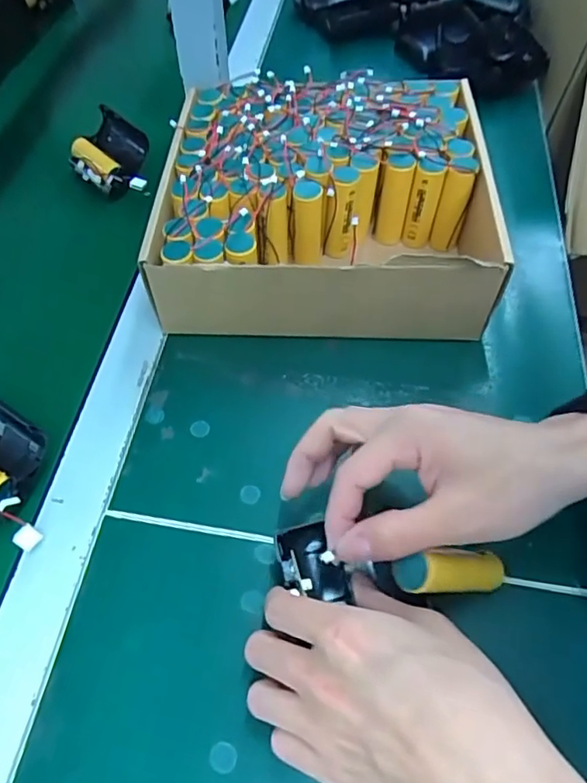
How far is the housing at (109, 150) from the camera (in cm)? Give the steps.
Edge pixels: (75, 138), (144, 189)
Physical span ~ 8.2 cm
Span in the image = sqrt((144 - 75)**2 + (189 - 138)**2) = 86 px
Focal length ~ 570 px
Depth = focal length * physical span / span in the image = 570 * 8.2 / 86 = 54.3 cm
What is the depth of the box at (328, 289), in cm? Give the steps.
Edge pixels: (139, 251), (512, 248)
Physical span ~ 29.6 cm
Span in the image = sqrt((512 - 139)**2 + (251 - 248)**2) = 373 px
Depth = focal length * physical span / span in the image = 570 * 29.6 / 373 = 45.2 cm
